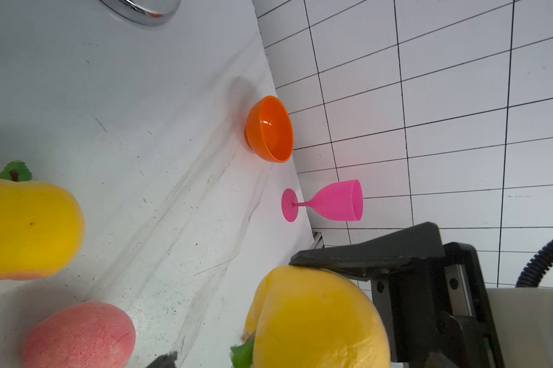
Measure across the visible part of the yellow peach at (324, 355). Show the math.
Physical span ~ 5.8 cm
Endpoints: (249, 355), (389, 355)
Span in the image = 389 - 249 = 140 px
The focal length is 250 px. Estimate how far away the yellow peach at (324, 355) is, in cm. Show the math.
Distance from the camera = focal length * physical span / span in the image = 250 * 5.8 / 140 = 10.4 cm
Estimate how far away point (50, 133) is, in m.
0.233
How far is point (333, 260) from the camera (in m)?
0.134
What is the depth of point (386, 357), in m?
0.104
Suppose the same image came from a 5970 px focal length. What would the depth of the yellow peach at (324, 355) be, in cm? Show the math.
Distance from the camera = focal length * physical span / span in the image = 5970 * 5.8 / 140 = 247.3 cm
